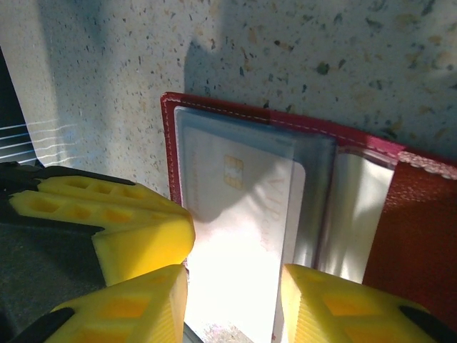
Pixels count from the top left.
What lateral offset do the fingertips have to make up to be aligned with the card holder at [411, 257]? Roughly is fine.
0.04 metres right to line up with the card holder at [411, 257].

